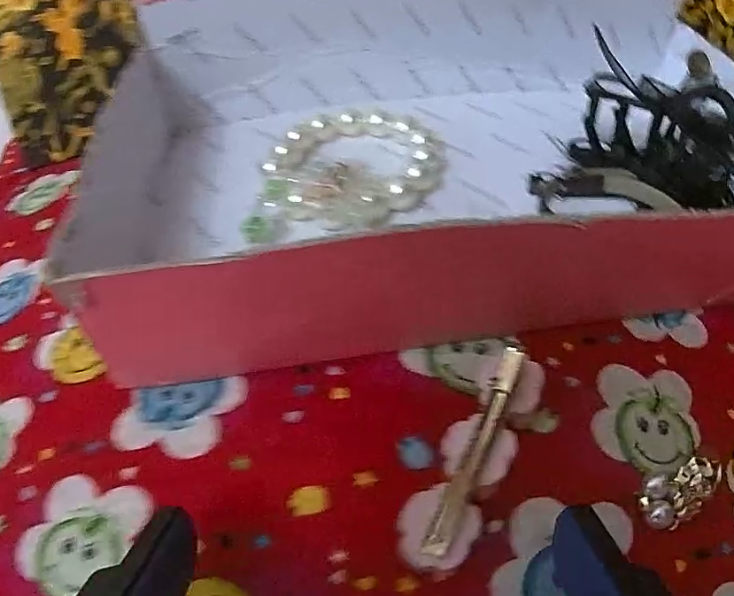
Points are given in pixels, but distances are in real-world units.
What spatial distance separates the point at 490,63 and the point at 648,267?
0.167m

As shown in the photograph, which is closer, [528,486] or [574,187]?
[528,486]

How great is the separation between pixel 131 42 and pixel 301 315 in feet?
0.629

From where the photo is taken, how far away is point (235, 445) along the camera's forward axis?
0.138 m

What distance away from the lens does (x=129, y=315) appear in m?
0.128

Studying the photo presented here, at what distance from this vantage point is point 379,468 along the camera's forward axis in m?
0.133

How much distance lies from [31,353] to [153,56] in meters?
0.149

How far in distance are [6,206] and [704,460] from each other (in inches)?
12.25

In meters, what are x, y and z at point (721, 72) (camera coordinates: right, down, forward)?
(0.180, -0.124, 0.221)

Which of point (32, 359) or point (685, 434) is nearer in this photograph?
point (685, 434)

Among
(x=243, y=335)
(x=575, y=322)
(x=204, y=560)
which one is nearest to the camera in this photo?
(x=204, y=560)

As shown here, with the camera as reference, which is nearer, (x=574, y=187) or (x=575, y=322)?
(x=575, y=322)

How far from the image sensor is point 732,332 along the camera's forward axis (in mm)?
159

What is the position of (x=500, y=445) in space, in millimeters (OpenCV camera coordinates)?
(34, 36, 129)

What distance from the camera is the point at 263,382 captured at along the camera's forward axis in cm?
15.2

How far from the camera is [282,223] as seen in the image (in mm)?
181

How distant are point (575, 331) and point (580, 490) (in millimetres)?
53

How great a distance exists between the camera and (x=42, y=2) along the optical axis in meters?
0.205

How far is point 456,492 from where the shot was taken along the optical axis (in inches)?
4.67

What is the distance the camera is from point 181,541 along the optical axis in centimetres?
9.6

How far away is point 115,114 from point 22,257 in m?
0.077

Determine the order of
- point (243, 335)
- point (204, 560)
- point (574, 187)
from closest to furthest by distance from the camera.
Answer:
1. point (204, 560)
2. point (243, 335)
3. point (574, 187)

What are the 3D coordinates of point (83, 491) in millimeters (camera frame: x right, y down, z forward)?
(-79, 51, 128)
